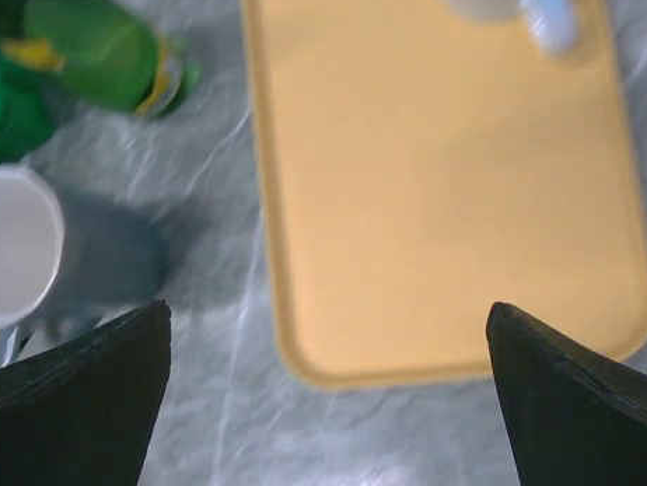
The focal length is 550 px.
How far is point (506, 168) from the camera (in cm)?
33.0
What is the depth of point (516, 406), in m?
0.126
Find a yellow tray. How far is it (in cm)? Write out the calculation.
Position in the image: (447, 170)
Edge pixels: (259, 162), (627, 121)
Apparent span = sqrt((627 - 259)^2 + (162 - 121)^2) = 370 px
Real span: about 22.6 cm
Depth = focal length * real span / apparent span = 550 * 22.6 / 370 = 33.6 cm
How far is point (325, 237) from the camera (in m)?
0.358
